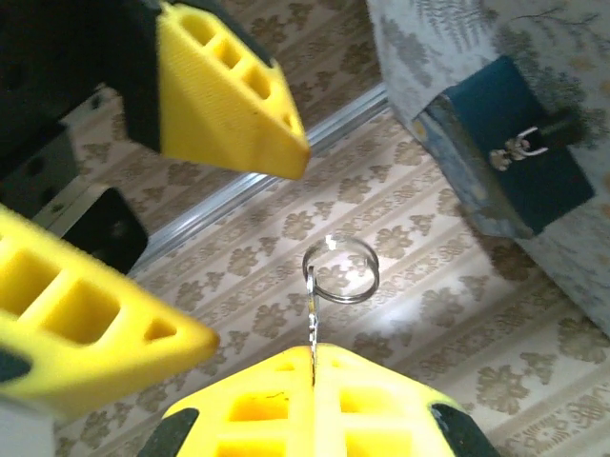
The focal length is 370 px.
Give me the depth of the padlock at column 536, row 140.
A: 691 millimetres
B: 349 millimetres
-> B: 349 millimetres
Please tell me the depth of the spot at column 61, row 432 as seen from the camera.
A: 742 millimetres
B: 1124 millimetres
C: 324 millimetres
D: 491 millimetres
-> A: 742 millimetres
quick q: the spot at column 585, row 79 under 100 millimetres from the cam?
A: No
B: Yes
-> A: No
